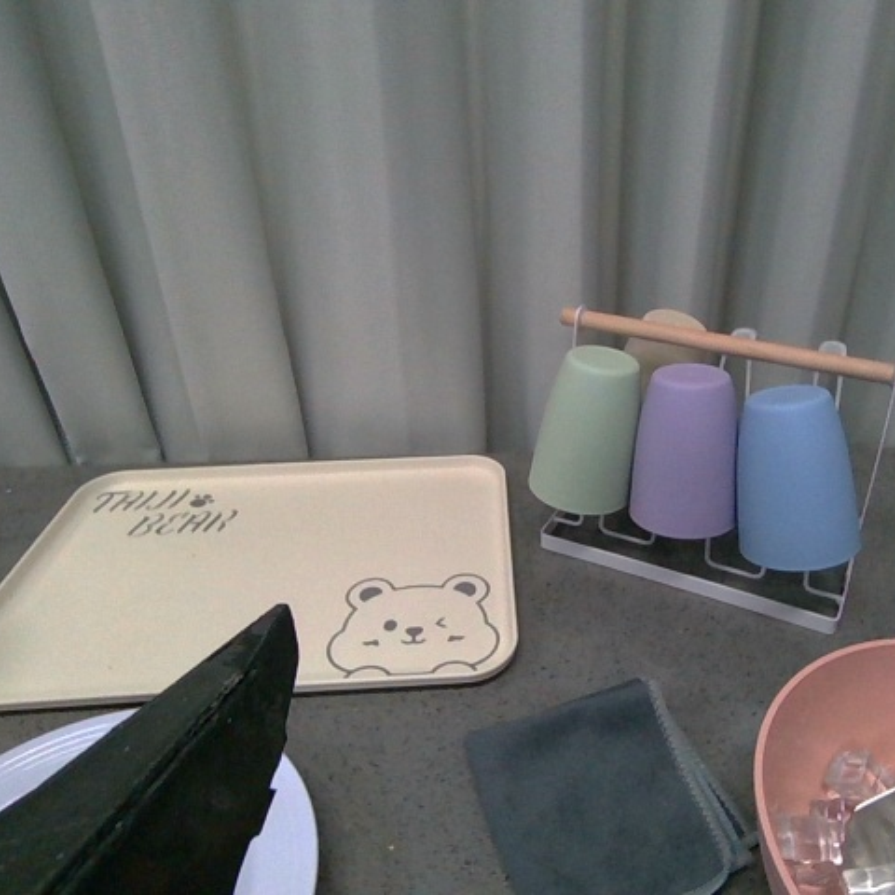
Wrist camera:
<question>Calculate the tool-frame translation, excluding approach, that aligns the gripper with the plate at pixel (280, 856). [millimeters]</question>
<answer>left by 130 mm / down by 281 mm</answer>
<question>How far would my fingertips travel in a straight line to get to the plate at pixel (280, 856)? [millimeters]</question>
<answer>339 mm</answer>
